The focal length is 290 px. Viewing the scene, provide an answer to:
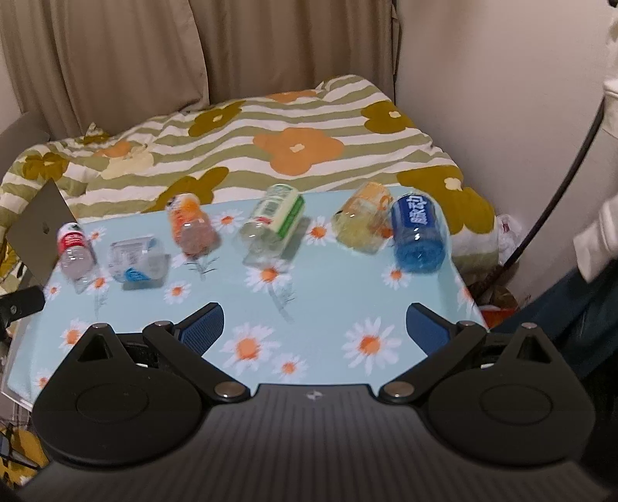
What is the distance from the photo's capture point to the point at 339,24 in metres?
1.157

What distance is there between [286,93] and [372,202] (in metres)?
1.131

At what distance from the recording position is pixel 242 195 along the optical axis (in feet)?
2.353

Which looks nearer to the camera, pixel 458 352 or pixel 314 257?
pixel 458 352

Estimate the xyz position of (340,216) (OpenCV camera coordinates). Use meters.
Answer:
(0.035, -0.029, 0.362)

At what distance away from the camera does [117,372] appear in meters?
0.053

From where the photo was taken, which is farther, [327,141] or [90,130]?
[90,130]

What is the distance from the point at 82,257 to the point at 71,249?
24 mm

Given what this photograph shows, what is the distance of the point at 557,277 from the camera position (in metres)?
0.549

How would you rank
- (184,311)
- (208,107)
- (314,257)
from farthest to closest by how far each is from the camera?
(208,107) > (314,257) > (184,311)

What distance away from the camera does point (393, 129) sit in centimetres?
91.0

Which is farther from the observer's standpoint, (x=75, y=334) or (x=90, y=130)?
(x=90, y=130)

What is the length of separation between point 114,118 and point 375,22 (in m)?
1.512

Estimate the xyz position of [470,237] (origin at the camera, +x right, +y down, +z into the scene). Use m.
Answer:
(0.311, -0.005, 0.508)

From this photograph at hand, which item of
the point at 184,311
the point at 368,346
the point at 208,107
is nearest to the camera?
the point at 368,346

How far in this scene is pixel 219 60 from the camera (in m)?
1.172

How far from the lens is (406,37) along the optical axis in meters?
1.023

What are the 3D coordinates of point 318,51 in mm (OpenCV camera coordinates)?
(30, -982, 1269)

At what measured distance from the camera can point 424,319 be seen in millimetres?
115

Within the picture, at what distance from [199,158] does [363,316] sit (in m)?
0.846

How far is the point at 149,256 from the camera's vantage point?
0.337m

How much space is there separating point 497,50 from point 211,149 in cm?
98.8

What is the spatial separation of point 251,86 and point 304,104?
1.319 feet
